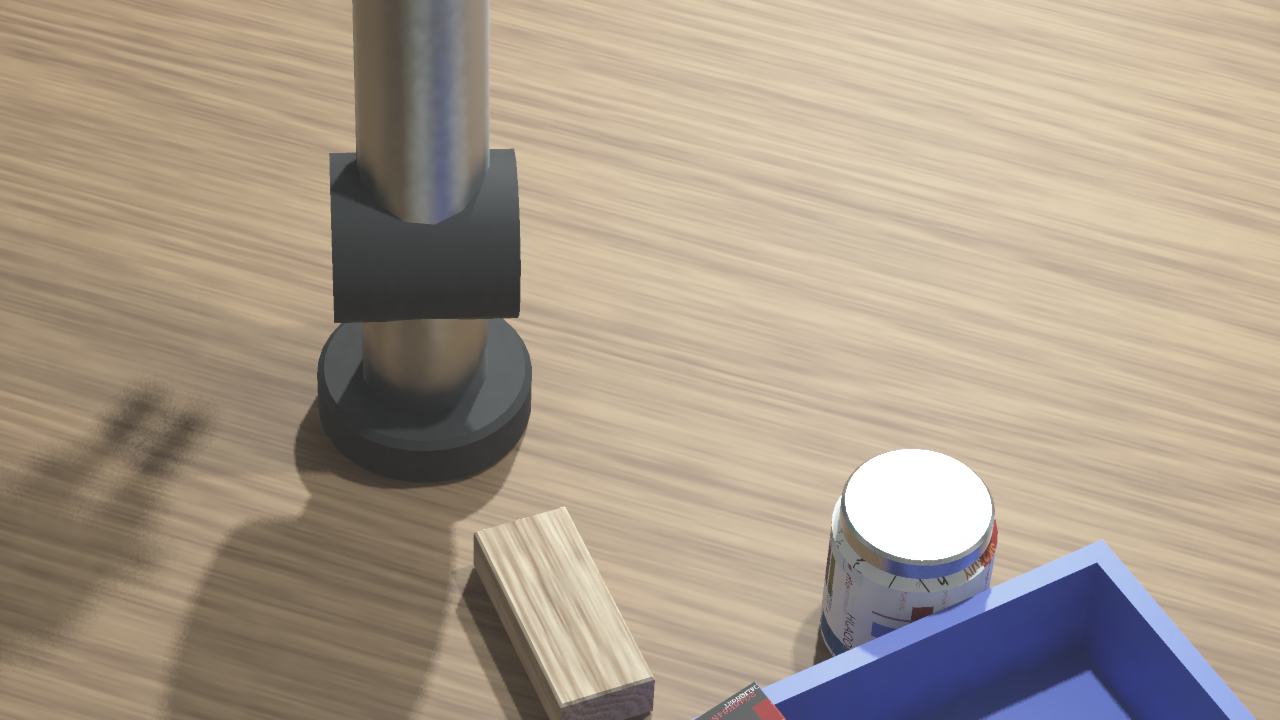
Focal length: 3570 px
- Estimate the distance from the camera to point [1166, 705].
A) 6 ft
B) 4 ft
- A
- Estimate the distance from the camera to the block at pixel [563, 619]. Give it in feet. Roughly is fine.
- 6 ft.
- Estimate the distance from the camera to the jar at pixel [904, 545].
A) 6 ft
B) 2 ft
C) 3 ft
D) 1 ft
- A
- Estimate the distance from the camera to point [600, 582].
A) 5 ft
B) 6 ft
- B
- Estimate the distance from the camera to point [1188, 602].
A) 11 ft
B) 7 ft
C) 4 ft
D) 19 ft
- B
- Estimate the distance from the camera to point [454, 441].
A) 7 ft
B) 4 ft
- A
